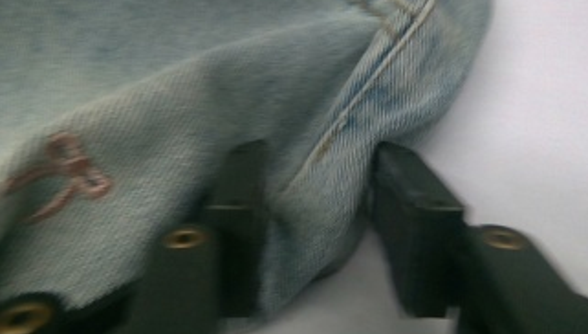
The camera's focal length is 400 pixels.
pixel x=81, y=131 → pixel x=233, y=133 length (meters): 0.04
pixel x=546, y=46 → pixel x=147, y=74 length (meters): 0.14
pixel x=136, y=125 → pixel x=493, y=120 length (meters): 0.11
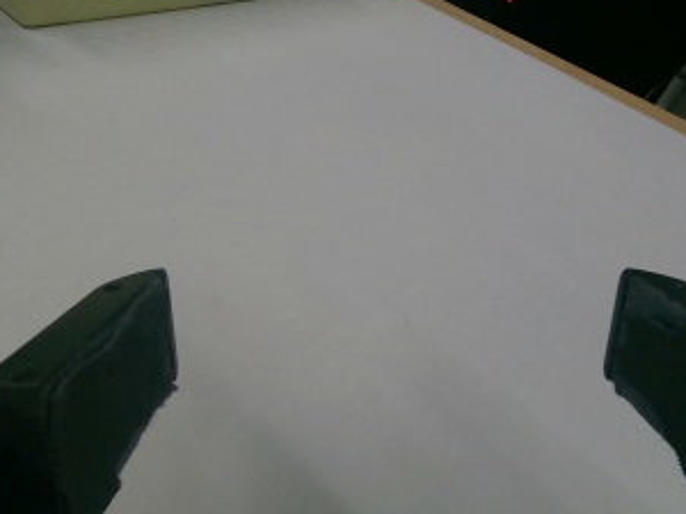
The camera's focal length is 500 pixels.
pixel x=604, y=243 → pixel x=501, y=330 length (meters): 0.09
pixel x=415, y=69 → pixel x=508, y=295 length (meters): 0.20
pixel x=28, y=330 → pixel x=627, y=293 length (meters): 0.16
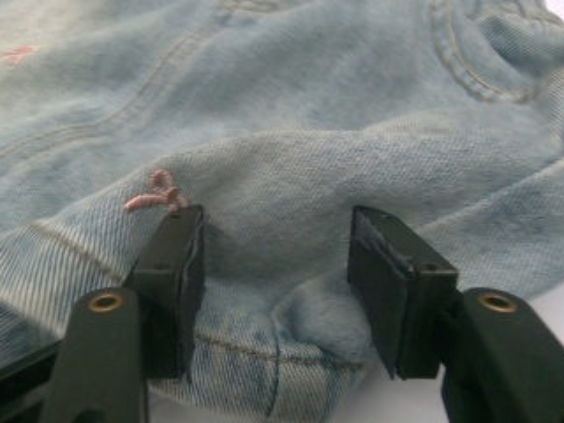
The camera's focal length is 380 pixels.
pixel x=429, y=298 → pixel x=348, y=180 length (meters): 0.04
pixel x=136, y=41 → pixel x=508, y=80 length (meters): 0.16
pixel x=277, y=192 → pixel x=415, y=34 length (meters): 0.12
